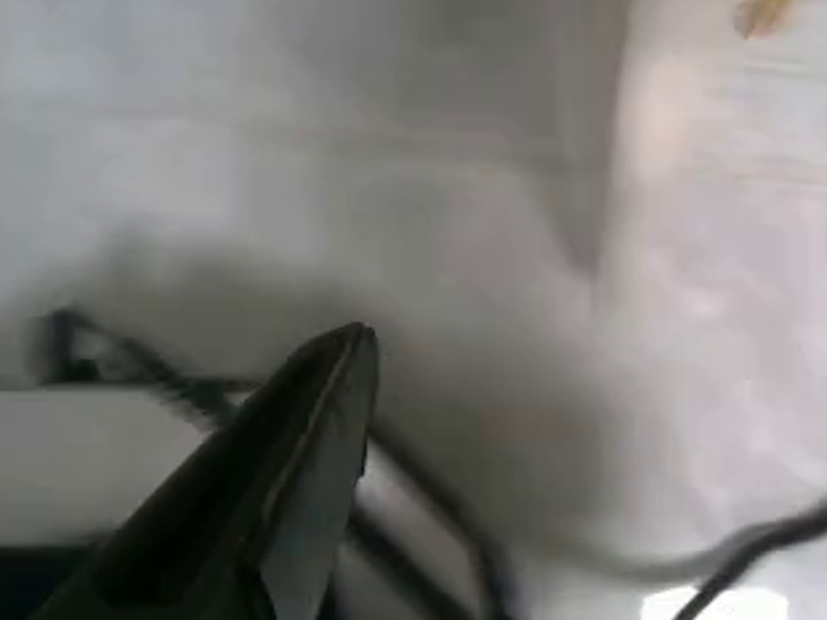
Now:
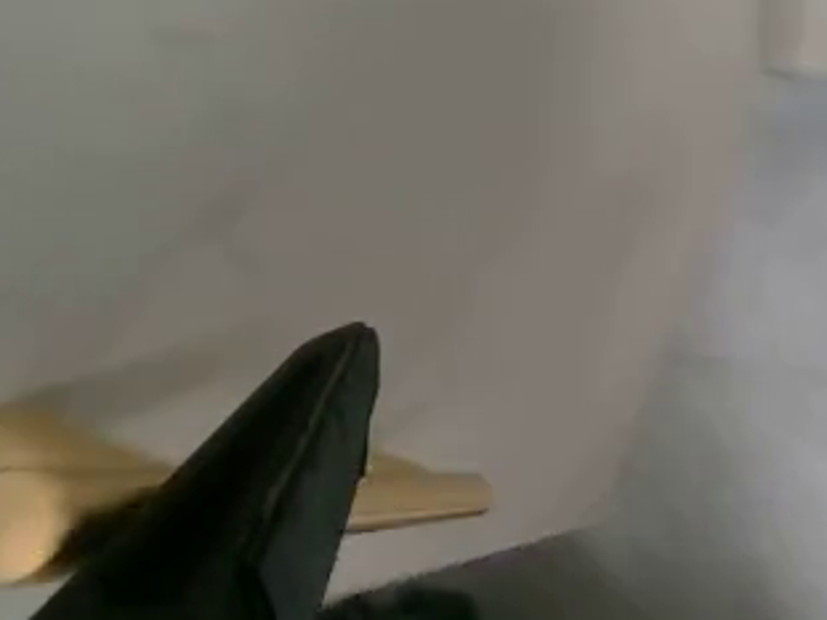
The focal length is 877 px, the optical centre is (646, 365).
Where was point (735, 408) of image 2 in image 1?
[548, 206]
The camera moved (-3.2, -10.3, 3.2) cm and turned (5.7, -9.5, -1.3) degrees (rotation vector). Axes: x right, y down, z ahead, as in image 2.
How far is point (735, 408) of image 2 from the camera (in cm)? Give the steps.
In image 1: (548, 206)
Lens distortion: small
Without the rotation = (548, 206) rotated by (-5.7, 9.5, 1.3) degrees = (697, 295)
Shift in y = 295 - 408 = -113 px
Pixels from centre = 295 - 365 = -70 px
Depth = (focal length · move down - pixels from centre · move ahead) / shift = (877 · (-10.3) - (-70) · 3.2) / (-113) = (-9033.1 - (-224)) / (-113) = -8809.1 / (-113) = 78.0 cm
